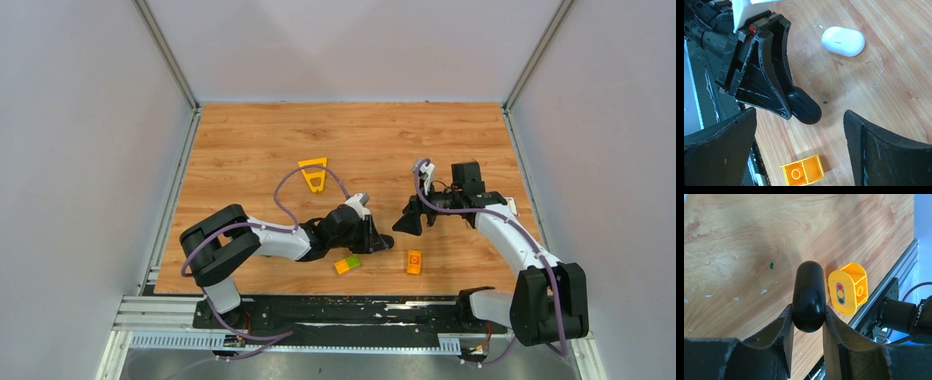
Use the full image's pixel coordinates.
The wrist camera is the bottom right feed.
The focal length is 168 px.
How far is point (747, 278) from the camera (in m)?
0.144
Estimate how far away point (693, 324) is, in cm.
11.9
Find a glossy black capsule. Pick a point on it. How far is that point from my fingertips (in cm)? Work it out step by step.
Where the fingertips would meet: at (809, 308), depth ≈ 14.9 cm
Glossy black capsule: at (809, 295), depth ≈ 11.6 cm
Forward = object depth - fingertip depth = 11.6 - 14.9 = -3.3 cm
Right of the fingertips ≈ 0.1 cm
Down from the fingertips ≈ -1.3 cm
Total distance = sqrt(forward^2 + right^2 + down^2) = sqrt((-3.3)^2 + 0.1^2 + (-1.3)^2) = 3.5 cm
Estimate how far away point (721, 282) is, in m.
0.129
